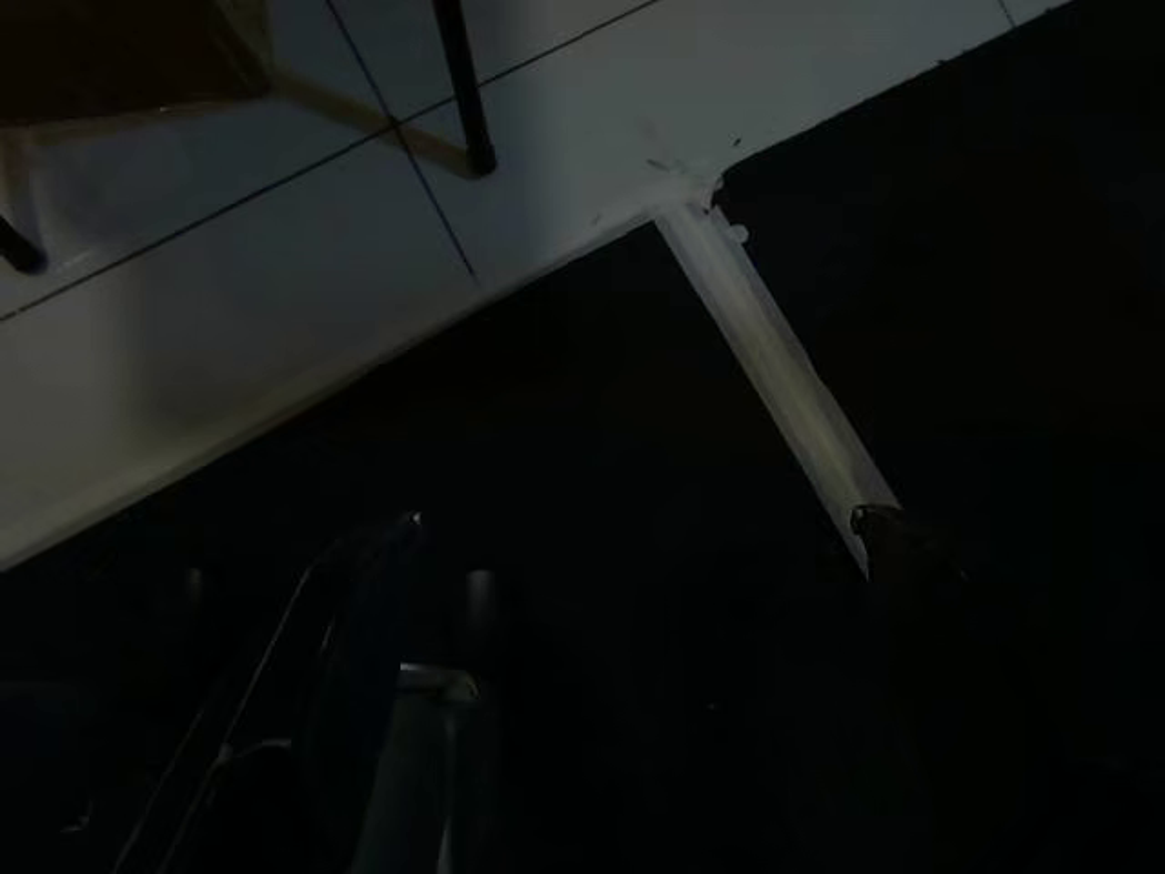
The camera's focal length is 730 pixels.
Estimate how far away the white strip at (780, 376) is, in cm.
70.6
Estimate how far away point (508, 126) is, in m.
0.71
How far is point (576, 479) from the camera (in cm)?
68.8
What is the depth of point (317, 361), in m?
0.69
